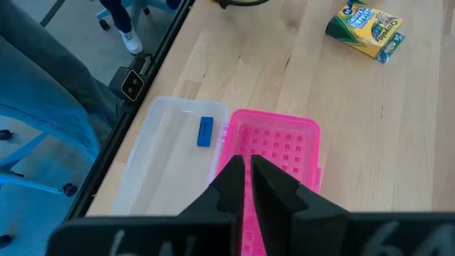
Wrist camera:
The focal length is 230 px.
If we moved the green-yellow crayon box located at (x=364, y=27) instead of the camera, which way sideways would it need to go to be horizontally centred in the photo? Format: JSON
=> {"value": "left"}
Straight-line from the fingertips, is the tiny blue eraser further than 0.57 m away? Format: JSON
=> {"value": false}
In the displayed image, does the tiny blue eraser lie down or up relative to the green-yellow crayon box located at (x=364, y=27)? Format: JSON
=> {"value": "down"}
